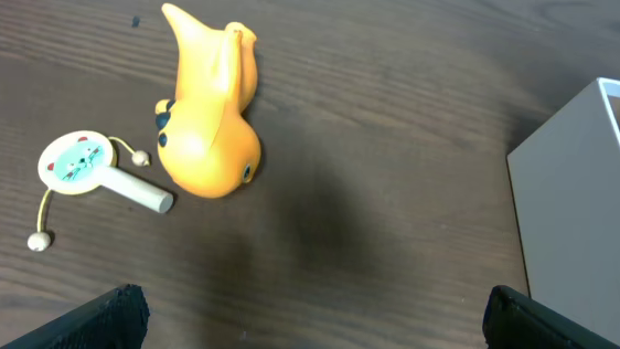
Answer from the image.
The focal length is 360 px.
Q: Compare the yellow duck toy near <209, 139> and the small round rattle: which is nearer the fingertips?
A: yellow duck toy
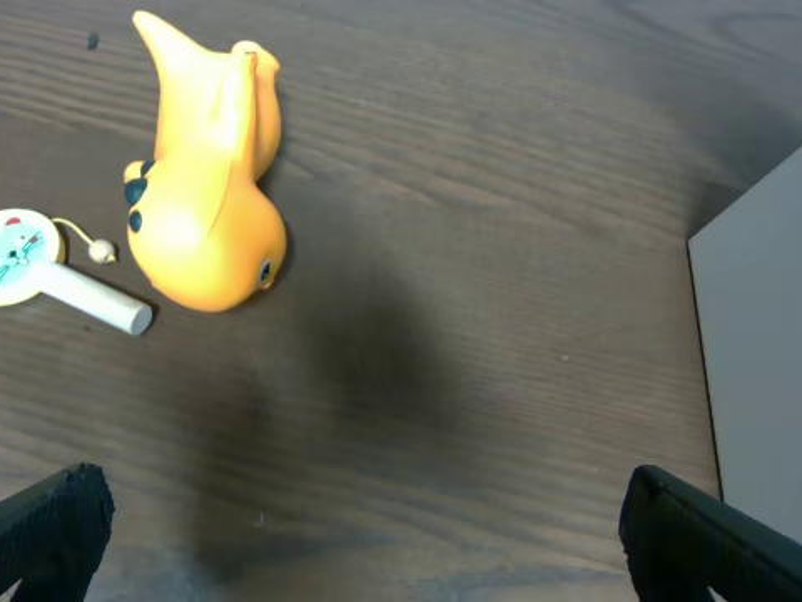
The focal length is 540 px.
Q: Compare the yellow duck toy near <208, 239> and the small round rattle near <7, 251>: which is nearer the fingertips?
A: yellow duck toy
